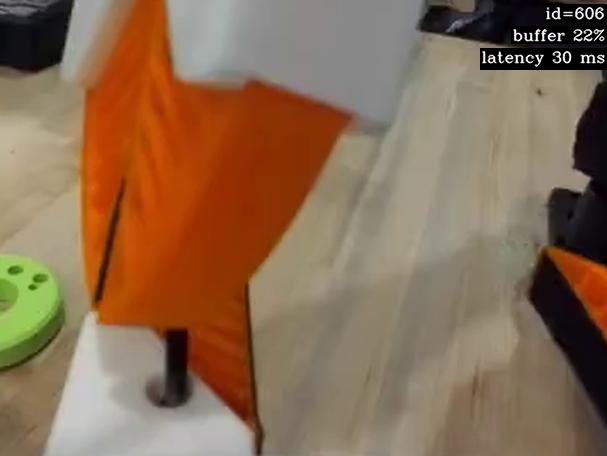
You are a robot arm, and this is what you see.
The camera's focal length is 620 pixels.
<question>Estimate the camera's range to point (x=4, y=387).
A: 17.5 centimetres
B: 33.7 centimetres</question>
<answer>B</answer>
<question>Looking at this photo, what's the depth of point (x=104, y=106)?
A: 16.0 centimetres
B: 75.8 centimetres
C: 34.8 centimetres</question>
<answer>A</answer>
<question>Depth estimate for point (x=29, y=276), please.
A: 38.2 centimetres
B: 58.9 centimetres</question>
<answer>A</answer>
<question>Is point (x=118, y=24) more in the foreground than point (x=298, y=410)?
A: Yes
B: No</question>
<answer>A</answer>
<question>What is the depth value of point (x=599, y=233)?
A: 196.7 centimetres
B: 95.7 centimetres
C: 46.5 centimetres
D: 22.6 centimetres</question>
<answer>C</answer>
